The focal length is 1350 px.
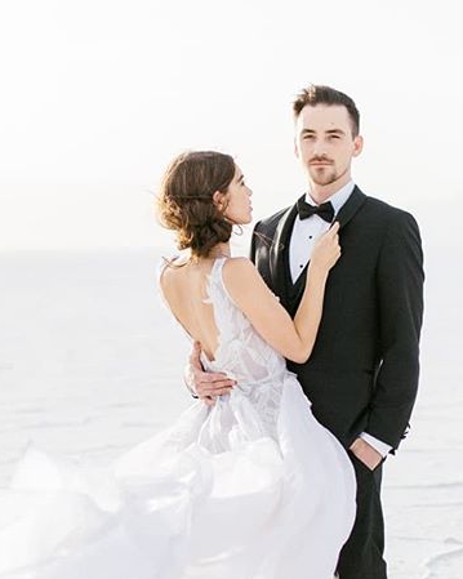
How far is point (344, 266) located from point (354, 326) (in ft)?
0.49

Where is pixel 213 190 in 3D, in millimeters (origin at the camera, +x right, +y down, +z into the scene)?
(-42, -230, 3139)

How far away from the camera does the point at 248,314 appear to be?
3156mm

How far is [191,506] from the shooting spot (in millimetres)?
2785

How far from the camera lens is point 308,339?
3.22 meters

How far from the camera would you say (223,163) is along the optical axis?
10.4ft

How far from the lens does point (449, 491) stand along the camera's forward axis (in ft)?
21.3

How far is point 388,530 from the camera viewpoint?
5.74 metres

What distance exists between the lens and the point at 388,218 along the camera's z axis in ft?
10.7

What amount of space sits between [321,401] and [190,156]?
67 centimetres

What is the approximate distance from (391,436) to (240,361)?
407 mm

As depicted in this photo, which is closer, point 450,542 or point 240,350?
point 240,350

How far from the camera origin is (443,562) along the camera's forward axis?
5.21 metres

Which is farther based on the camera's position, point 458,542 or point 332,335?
point 458,542

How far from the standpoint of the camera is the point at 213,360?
3308mm

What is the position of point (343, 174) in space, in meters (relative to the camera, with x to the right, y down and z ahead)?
(0.28, -0.28, 3.34)

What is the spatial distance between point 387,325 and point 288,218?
386mm

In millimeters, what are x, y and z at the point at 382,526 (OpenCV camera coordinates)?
(369, 581, 3295)

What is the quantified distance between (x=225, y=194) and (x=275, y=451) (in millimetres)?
609

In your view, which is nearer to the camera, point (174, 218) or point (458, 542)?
point (174, 218)

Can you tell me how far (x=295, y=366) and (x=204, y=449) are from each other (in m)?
0.35
